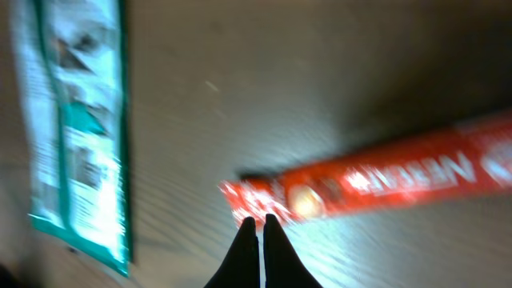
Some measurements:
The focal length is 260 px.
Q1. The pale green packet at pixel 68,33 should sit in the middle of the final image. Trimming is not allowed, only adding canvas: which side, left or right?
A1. left

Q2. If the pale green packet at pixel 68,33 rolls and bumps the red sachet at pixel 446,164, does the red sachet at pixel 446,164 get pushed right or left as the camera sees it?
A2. right

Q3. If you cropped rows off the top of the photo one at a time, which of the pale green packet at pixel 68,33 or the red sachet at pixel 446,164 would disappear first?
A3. the pale green packet

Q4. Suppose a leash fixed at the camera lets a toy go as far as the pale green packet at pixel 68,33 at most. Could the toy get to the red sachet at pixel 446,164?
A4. yes

